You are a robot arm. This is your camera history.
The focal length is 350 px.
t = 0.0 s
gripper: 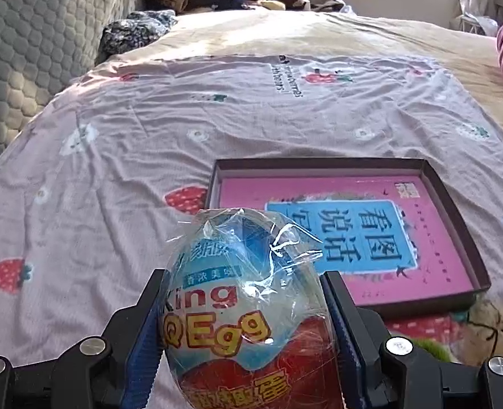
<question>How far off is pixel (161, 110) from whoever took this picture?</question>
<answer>24.9 inches</answer>
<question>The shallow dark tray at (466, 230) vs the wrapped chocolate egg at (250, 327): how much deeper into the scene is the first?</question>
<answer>10.8 inches</answer>
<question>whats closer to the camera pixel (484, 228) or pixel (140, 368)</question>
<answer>Pixel (140, 368)</answer>
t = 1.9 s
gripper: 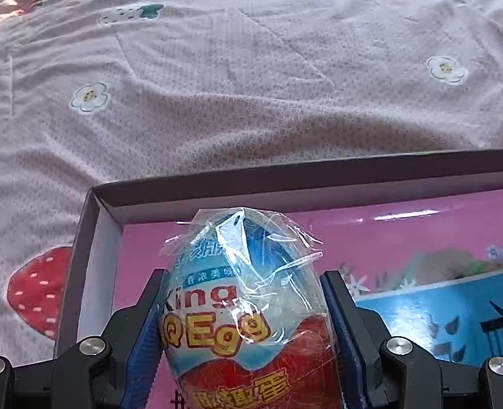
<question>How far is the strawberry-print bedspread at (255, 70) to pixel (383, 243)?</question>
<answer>5.8 inches</answer>
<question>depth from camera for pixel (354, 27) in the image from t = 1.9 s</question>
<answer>10.2 inches</answer>
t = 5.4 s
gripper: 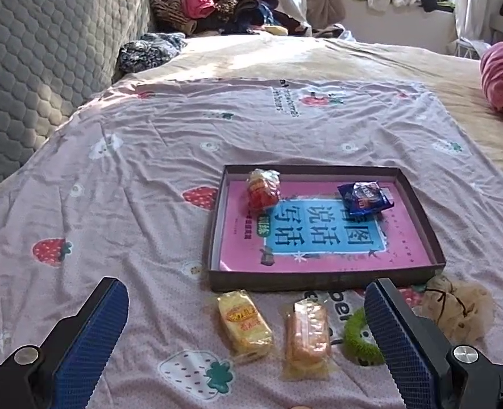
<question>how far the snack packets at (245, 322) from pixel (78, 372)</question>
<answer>11.3 inches</answer>
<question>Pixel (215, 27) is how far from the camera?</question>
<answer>68.6 inches</answer>
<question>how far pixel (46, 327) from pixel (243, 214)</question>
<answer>12.6 inches</answer>
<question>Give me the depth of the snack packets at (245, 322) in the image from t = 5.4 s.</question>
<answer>13.8 inches</answer>
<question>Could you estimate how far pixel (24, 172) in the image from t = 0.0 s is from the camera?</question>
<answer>19.1 inches</answer>
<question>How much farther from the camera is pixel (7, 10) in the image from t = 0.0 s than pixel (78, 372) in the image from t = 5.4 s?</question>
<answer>20.3 inches</answer>
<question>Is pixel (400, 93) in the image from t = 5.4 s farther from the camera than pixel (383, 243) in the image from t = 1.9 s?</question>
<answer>Yes</answer>
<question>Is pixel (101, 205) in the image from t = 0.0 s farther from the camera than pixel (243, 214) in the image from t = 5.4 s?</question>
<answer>No</answer>
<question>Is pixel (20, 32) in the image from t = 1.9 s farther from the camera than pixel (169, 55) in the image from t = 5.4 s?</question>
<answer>No</answer>
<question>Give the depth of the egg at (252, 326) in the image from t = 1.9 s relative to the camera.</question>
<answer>3.2 inches</answer>
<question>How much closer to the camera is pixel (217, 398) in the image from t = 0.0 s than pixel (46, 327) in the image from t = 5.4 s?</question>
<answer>10.4 inches</answer>
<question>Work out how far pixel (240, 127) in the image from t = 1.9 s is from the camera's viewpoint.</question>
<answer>8.0 inches</answer>
